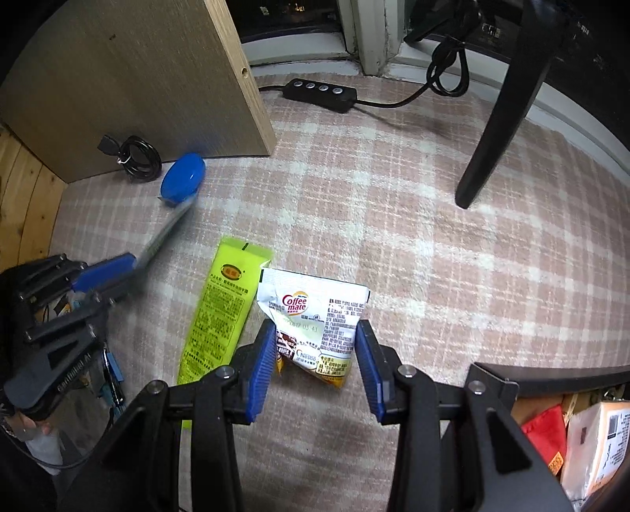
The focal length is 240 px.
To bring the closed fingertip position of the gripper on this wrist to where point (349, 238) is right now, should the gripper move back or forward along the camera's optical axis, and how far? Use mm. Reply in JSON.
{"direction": "forward", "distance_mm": 57}

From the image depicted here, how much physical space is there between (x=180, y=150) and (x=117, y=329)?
0.238 metres

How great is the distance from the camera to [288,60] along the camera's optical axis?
224 millimetres

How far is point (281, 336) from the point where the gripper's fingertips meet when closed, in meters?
0.021

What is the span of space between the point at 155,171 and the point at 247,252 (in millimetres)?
189

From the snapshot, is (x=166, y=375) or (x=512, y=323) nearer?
(x=512, y=323)

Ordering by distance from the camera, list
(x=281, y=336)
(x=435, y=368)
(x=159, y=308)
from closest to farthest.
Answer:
1. (x=281, y=336)
2. (x=435, y=368)
3. (x=159, y=308)

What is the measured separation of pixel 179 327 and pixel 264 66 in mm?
329

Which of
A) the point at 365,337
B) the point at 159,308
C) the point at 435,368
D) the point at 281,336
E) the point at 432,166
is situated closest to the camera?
the point at 365,337

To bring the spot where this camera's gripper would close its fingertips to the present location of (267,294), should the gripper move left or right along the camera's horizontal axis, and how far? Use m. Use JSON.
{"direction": "left", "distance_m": 0.028}

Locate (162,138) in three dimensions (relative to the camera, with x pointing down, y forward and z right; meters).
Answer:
(-0.142, 0.210, -0.176)

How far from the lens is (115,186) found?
272 mm

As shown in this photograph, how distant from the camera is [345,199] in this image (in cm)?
19.3

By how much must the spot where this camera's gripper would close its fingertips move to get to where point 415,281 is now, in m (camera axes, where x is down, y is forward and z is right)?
(-0.022, 0.042, 0.074)

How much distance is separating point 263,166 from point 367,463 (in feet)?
0.940

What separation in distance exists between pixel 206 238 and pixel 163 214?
80 millimetres

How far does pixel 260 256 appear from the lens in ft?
0.633

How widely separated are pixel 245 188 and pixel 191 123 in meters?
0.094

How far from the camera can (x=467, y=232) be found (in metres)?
0.167

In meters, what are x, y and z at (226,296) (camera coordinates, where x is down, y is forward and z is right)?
(0.029, 0.191, -0.074)

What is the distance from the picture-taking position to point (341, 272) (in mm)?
183

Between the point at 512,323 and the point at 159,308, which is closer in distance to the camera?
the point at 512,323

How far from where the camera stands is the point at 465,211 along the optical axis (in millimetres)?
170

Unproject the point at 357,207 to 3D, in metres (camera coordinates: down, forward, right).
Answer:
(-0.044, 0.190, 0.033)

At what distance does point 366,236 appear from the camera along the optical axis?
184mm

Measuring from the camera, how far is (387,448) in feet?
0.486

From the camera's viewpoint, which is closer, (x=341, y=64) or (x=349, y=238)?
(x=349, y=238)
